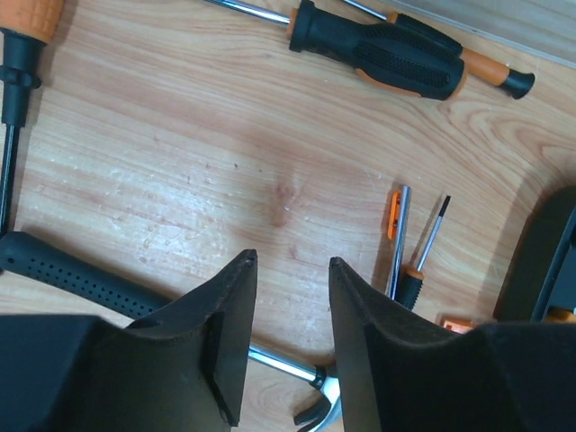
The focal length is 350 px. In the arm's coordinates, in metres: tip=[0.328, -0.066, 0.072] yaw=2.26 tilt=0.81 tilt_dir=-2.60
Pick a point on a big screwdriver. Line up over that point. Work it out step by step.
Big screwdriver: at (29, 22)
Spot straight below the gripper: (277, 242)
Error right in the image ~ -0.116 m
Error up in the image ~ 0.103 m
Image right, in the arm's axes = (cos(yaw), sin(yaw)) = (cos(2.26), sin(2.26)) = (-0.636, 0.772)
Image up, in the arm's axes = (-sin(yaw), cos(yaw)) = (-0.772, -0.636)
Move = error right * image right + error up * image up = -0.116 * (-0.636, 0.772) + 0.103 * (-0.772, -0.636) = (-0.006, -0.155) m
Target = tip + move = (0.328, -0.066) + (-0.006, -0.155) = (0.322, -0.221) m
Distance to move = sqrt((-0.006)**2 + (-0.155)**2) = 0.155 m
Already lined up (within 0.02 m)? 0.155 >= 0.02, so no
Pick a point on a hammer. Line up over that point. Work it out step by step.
Hammer: at (29, 256)
Spot straight below the gripper: (277, 242)
Error right in the image ~ -0.126 m
Error up in the image ~ -0.005 m
Image right, in the arm's axes = (cos(yaw), sin(yaw)) = (cos(2.26), sin(2.26)) = (-0.636, 0.772)
Image up, in the arm's axes = (-sin(yaw), cos(yaw)) = (-0.772, -0.636)
Move = error right * image right + error up * image up = -0.126 * (-0.636, 0.772) + (-0.005) * (-0.772, -0.636) = (0.084, -0.094) m
Target = tip + move = (0.328, -0.066) + (0.084, -0.094) = (0.412, -0.160) m
Distance to move = sqrt(0.084**2 + (-0.094)**2) = 0.126 m
Already lined up (within 0.02 m)? 0.126 >= 0.02, so no
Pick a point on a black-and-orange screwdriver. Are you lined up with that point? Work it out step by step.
Black-and-orange screwdriver: at (412, 279)
Spot straight below the gripper: (277, 242)
Error right in the image ~ 0.082 m
Error up in the image ~ -0.021 m
Image right, in the arm's axes = (cos(yaw), sin(yaw)) = (cos(2.26), sin(2.26)) = (-0.636, 0.772)
Image up, in the arm's axes = (-sin(yaw), cos(yaw)) = (-0.772, -0.636)
Move = error right * image right + error up * image up = 0.082 * (-0.636, 0.772) + (-0.021) * (-0.772, -0.636) = (-0.036, 0.077) m
Target = tip + move = (0.328, -0.066) + (-0.036, 0.077) = (0.292, 0.011) m
Distance to move = sqrt((-0.036)**2 + 0.077**2) = 0.085 m
Lined up (within 0.02 m)? 0.085 >= 0.02, so no
